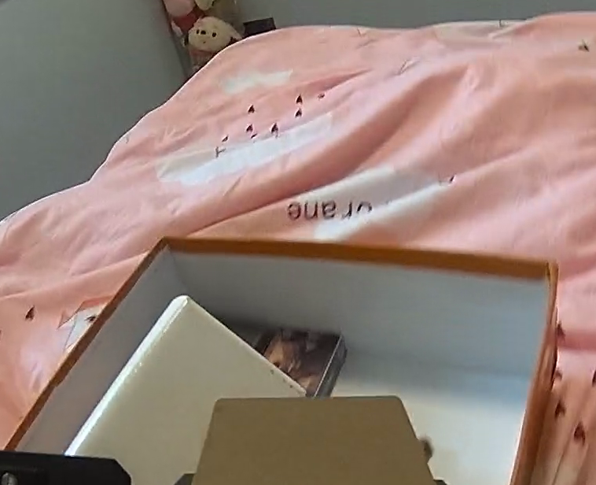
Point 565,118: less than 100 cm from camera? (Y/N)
Y
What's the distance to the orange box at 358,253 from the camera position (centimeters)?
38.6 cm
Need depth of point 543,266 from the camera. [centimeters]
32.5 cm
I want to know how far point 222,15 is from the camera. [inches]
84.5 in
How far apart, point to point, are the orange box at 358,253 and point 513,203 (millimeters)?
191 mm
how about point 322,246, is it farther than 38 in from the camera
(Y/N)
N
